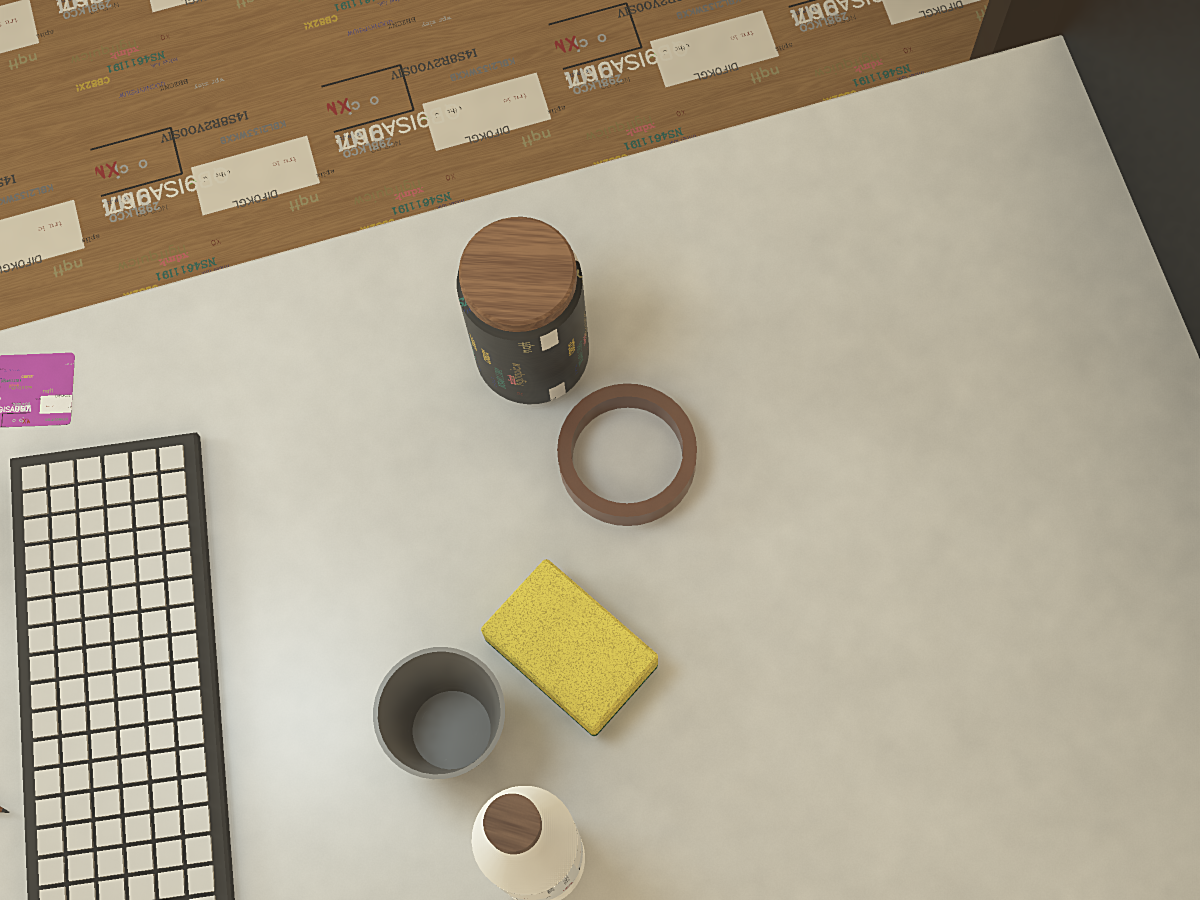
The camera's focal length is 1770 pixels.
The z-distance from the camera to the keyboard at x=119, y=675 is 46.1 inches.
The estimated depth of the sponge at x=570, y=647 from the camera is 45.4 inches.
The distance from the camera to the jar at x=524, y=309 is 43.3 inches.
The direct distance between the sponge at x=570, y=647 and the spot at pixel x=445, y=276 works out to 11.5 inches.
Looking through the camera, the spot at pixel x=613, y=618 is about 45.6 inches away.
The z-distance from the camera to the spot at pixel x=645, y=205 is 50.5 inches.
